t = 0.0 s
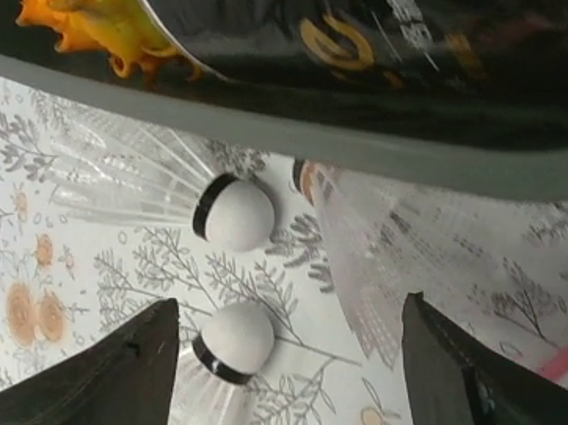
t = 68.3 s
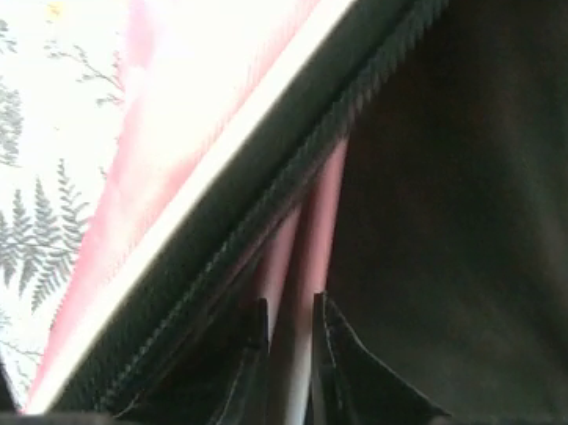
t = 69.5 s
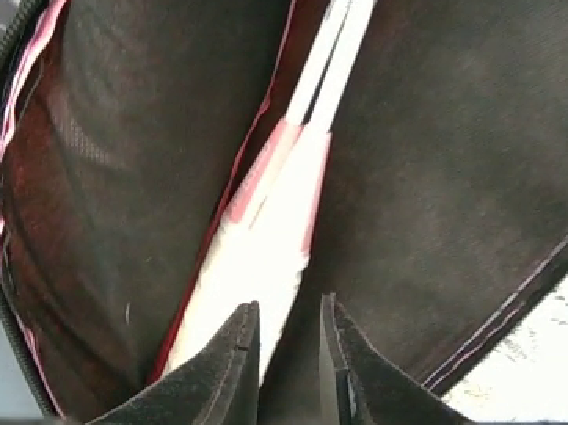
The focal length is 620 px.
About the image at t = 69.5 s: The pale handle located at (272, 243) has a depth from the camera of eight inches.
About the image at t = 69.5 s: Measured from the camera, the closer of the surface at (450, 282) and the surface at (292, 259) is the surface at (292, 259).
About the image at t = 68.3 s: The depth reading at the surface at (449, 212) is ten inches.
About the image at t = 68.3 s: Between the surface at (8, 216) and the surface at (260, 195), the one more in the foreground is the surface at (260, 195).
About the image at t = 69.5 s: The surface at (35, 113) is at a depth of seven inches.
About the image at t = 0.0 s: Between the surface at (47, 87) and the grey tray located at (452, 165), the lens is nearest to the grey tray located at (452, 165).
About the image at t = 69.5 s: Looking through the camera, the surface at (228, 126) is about eight inches away.
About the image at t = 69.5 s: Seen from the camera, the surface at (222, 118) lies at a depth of seven inches.
